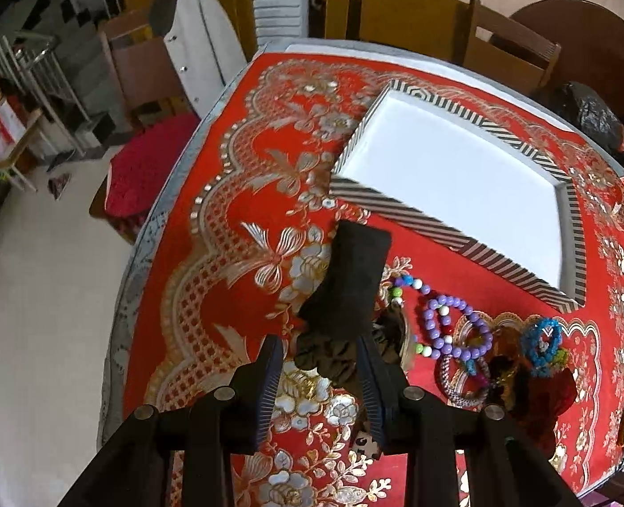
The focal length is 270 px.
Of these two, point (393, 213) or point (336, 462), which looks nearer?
point (336, 462)

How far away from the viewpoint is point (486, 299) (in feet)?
0.774

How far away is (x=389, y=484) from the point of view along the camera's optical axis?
16.6 centimetres

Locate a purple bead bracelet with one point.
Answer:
(454,329)

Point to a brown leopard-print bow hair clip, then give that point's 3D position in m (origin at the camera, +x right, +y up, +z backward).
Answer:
(334, 360), at (0.017, -0.082, -0.197)

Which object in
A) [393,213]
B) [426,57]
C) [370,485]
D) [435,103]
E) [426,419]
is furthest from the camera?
[426,57]

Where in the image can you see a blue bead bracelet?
[542, 342]

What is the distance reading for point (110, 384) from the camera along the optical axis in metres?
0.198

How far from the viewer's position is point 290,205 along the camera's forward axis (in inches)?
10.92

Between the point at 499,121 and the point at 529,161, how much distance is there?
111 mm

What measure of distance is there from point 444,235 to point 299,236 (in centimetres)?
14.0

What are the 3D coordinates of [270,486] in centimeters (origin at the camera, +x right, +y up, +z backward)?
(-3.8, -19.6, -16.7)

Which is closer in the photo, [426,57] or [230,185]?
[230,185]

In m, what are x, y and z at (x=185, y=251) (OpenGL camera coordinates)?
(-0.128, 0.003, -0.255)

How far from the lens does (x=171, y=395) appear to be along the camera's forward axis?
7.80 inches

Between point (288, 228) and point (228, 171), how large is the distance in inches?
4.23

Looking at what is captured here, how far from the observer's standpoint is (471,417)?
0.062 metres

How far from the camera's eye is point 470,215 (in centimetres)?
27.3

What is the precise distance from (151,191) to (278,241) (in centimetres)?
64.9

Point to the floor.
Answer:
[54, 307]

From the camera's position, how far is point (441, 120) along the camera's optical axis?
34.1 cm
